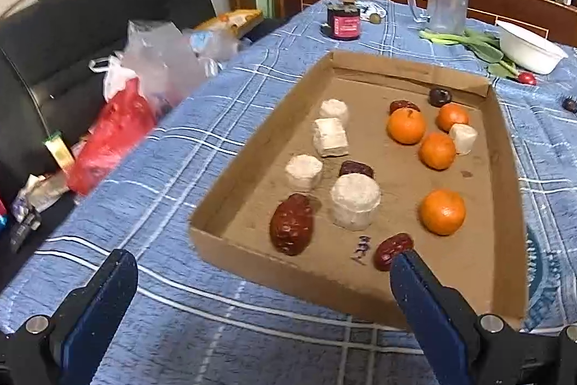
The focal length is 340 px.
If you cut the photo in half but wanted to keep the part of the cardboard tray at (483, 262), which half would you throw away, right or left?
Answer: left
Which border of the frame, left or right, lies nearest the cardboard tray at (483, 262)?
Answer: right
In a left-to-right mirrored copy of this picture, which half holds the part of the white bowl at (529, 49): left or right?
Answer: left
